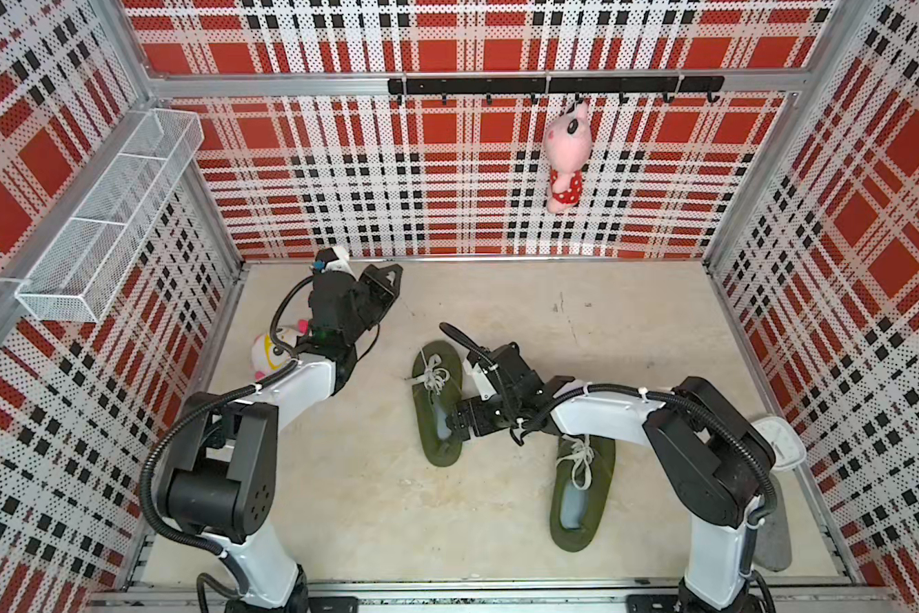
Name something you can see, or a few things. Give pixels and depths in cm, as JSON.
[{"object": "white wire mesh basket", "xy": [72, 282], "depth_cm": 69.3}, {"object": "black hook rail", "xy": [622, 87], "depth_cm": 91.6}, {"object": "pink hanging plush toy", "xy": [567, 131], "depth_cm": 91.8}]
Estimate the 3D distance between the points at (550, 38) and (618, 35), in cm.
11.7
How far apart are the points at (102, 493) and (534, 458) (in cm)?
71.8
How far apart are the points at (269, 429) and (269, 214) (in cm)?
79.8
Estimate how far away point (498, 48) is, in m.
0.89
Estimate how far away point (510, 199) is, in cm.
117.1
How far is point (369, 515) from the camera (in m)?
0.86
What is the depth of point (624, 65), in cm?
90.9
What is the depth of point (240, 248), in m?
1.25
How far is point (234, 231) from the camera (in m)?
1.20
